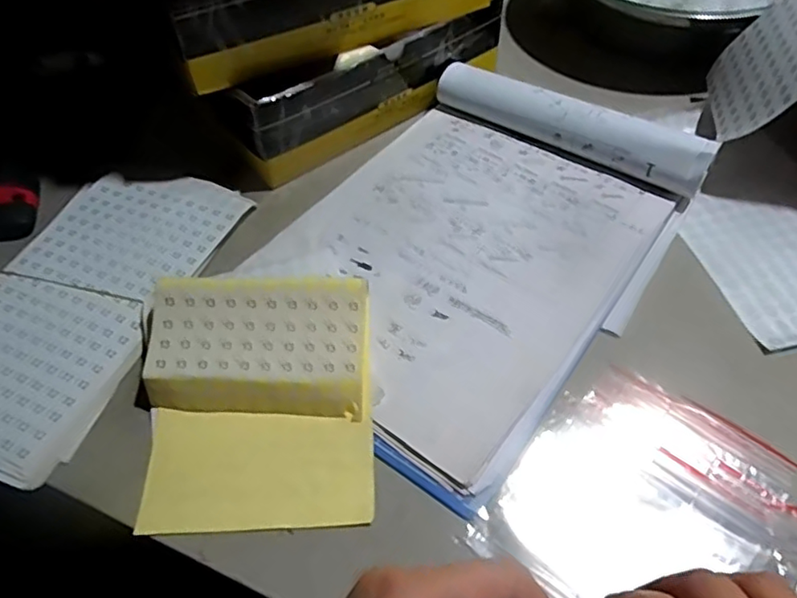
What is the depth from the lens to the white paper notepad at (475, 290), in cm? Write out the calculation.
Edges: (685, 132), (410, 479)
Real size parallel to the image plane ≈ 30.4 cm
Size in the image = √((685 - 410)² + (479 - 132)²) = 443 px
Focal length ≈ 590 px
Depth = focal length × real size / size in the image = 590 × 30.4 / 443 = 40.5 cm
